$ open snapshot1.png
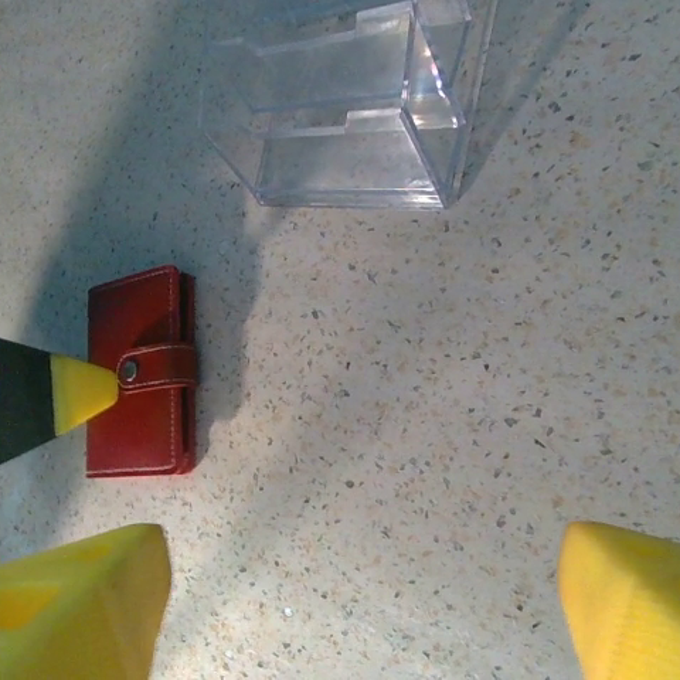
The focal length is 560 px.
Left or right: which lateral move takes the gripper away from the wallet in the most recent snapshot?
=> right
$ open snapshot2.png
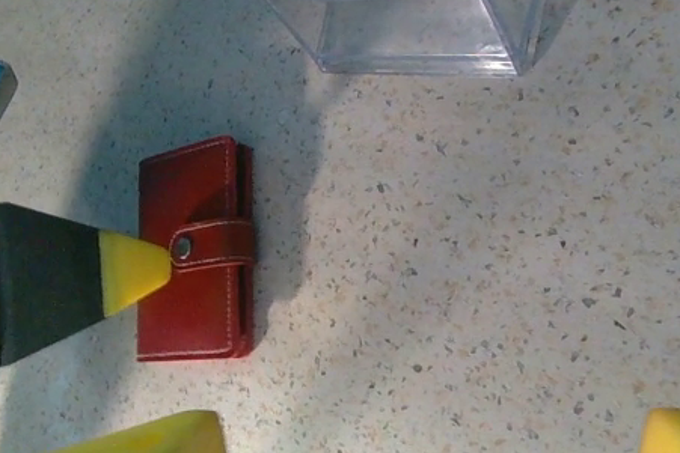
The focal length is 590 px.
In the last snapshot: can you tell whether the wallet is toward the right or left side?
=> left
